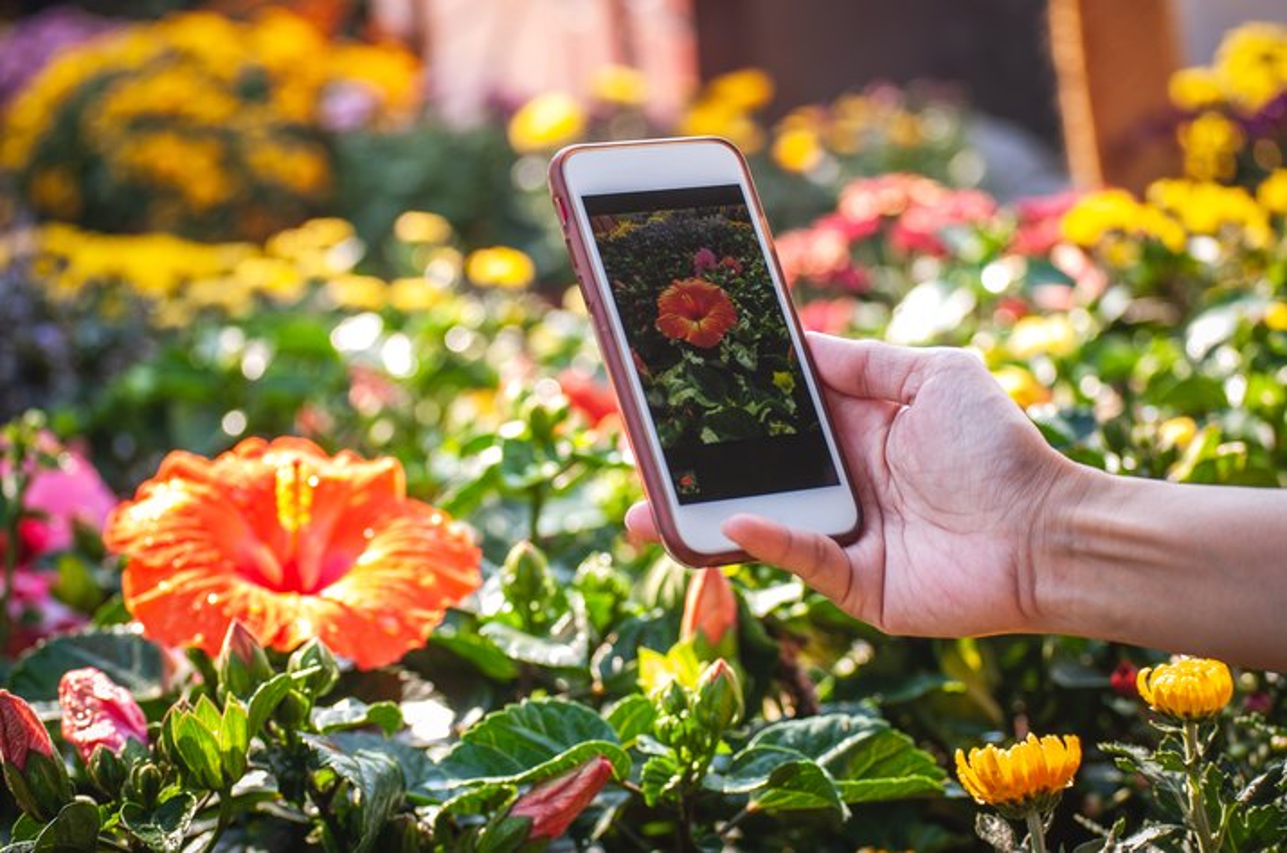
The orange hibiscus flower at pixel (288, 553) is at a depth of 80.6 cm.
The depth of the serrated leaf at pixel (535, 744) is 72.6 cm.
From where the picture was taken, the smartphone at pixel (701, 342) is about 75.4 cm away.
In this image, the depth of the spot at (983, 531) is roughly 72.5 cm.
